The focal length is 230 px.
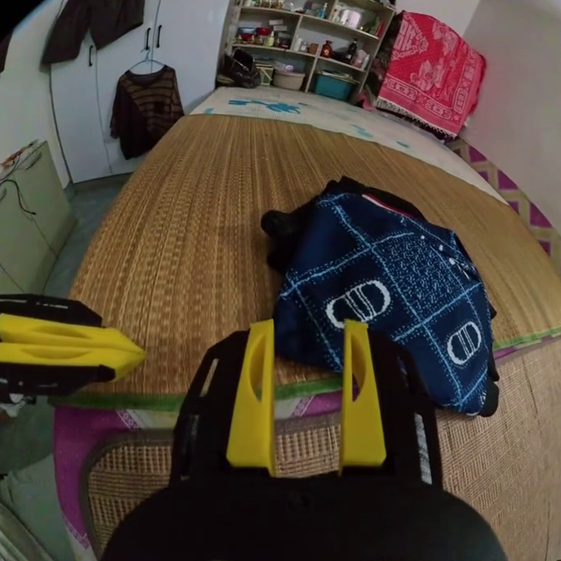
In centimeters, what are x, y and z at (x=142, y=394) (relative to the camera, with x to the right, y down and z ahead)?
(-12.4, 9.2, 16.9)

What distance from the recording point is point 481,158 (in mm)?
1476

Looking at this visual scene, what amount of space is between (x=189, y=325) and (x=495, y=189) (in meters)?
2.382

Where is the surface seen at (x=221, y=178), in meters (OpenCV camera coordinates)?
(-0.107, -0.185, 0.400)

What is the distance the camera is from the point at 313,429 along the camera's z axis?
17.2cm

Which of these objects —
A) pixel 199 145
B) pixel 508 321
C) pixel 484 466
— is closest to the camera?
pixel 484 466

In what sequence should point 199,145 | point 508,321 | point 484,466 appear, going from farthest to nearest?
1. point 199,145
2. point 508,321
3. point 484,466

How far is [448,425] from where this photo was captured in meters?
0.181

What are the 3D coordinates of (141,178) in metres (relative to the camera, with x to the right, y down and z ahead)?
(-0.260, -0.198, 0.381)

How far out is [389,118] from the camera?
5.456 ft

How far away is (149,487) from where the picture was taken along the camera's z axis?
12.0 cm

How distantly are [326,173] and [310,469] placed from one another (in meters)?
0.529

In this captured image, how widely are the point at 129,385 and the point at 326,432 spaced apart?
18.3 cm

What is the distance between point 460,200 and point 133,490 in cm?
108.0

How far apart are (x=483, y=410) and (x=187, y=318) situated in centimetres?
36.2

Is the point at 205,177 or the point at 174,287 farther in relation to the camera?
the point at 205,177

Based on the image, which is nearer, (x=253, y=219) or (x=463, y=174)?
(x=253, y=219)

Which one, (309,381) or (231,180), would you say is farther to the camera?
(231,180)

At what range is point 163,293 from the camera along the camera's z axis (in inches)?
9.30

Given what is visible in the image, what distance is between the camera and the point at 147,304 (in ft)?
0.737

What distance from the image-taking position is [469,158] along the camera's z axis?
5.232ft

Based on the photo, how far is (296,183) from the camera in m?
0.430

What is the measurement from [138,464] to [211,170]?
1.485 feet
